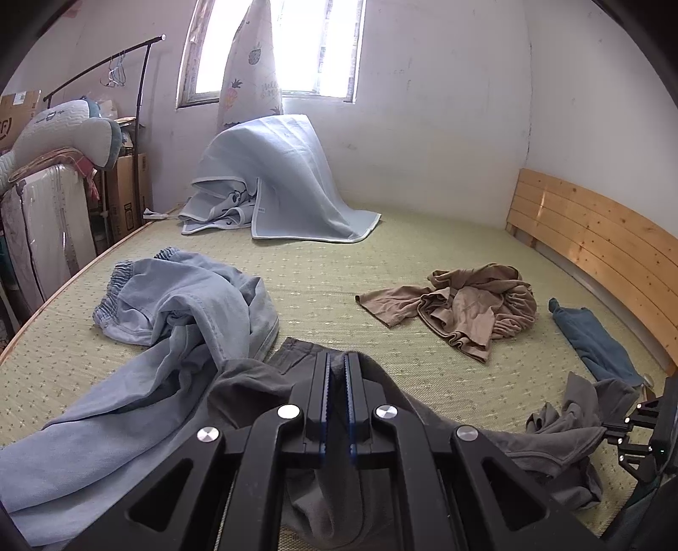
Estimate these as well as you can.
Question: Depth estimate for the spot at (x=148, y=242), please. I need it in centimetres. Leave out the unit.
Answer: 69.7

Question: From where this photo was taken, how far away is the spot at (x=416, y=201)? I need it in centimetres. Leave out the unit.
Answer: 133.5

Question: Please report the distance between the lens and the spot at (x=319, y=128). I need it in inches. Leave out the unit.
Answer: 43.9

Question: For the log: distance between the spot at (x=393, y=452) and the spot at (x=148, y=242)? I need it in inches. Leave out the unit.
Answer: 36.4

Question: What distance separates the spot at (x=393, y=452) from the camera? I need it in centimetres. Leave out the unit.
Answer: 6.3

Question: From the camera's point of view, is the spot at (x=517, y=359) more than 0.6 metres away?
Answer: No

